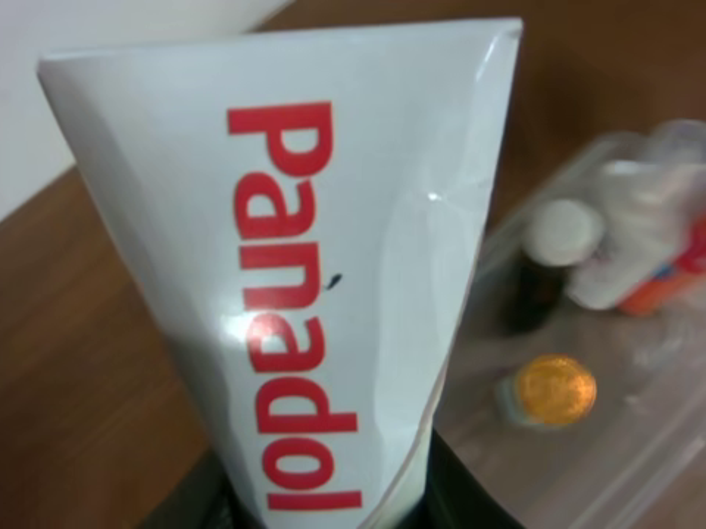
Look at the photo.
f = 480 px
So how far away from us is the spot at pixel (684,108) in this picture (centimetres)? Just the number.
39.6

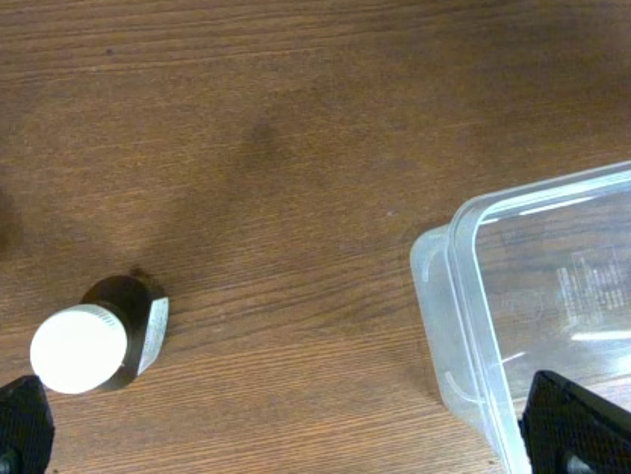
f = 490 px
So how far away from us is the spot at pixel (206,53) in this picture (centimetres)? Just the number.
29.8

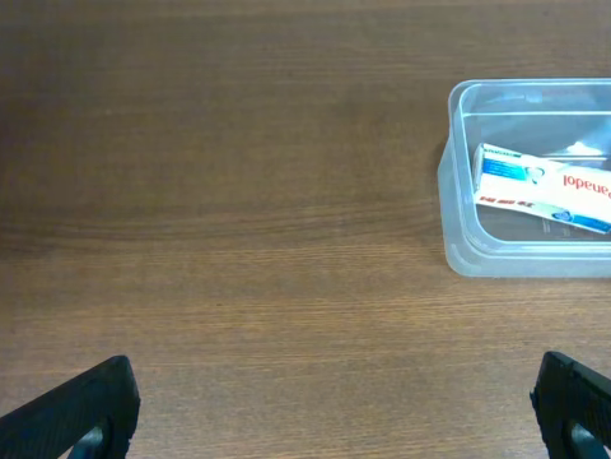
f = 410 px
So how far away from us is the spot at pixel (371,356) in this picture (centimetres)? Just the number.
32.1

